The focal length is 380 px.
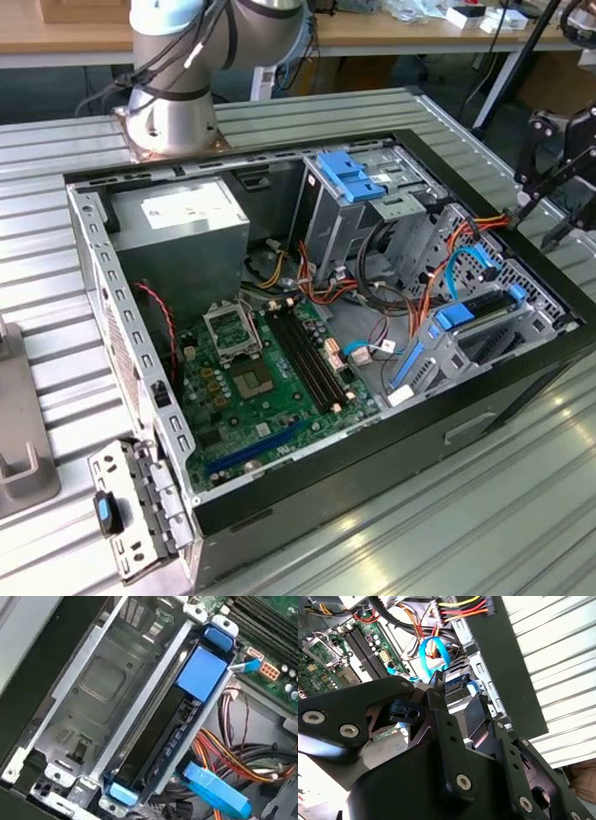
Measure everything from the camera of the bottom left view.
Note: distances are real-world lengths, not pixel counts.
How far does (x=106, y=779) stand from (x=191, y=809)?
12.3cm

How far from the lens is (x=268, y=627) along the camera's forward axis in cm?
37.2

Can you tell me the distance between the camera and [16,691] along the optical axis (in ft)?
0.649

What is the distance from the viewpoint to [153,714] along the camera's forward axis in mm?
227

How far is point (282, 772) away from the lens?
0.350 meters

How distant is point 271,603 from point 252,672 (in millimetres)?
73

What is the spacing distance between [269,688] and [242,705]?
0.032 m

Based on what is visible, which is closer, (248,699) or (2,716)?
(2,716)

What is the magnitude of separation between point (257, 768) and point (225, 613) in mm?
152

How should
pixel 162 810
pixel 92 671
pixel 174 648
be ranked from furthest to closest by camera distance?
pixel 92 671 → pixel 162 810 → pixel 174 648

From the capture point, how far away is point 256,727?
1.291 feet

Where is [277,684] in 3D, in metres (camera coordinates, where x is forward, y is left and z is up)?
(0.381, -0.130, 0.024)

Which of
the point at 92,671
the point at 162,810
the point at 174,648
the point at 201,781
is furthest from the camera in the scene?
the point at 92,671

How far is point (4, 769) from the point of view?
20.4 centimetres

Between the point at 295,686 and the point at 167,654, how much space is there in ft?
0.679

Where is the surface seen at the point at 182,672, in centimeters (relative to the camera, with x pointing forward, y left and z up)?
(22.2, -2.0, 2.1)

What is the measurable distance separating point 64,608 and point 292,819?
0.275 m

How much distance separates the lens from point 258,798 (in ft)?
1.315

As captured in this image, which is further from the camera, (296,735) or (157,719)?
(296,735)

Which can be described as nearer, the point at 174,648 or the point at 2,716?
the point at 2,716

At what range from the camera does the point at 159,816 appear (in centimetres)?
32.3

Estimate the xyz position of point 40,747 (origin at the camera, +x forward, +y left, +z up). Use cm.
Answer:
(23.0, 6.5, -2.4)

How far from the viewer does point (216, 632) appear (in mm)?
217
